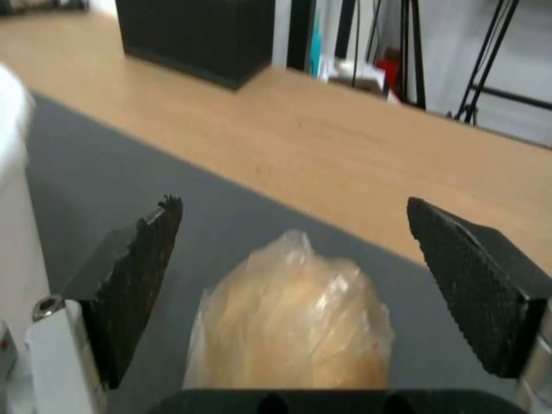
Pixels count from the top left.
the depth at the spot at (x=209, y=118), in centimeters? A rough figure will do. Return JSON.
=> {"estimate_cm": 33}
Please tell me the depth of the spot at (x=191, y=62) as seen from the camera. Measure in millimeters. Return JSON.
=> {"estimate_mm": 409}
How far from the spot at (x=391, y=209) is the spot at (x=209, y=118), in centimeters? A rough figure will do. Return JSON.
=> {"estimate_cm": 21}
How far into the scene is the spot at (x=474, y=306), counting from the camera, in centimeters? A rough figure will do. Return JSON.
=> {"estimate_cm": 9}
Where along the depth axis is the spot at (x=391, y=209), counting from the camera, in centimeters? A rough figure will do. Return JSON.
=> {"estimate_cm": 25}
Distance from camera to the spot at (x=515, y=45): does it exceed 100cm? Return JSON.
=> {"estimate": true}
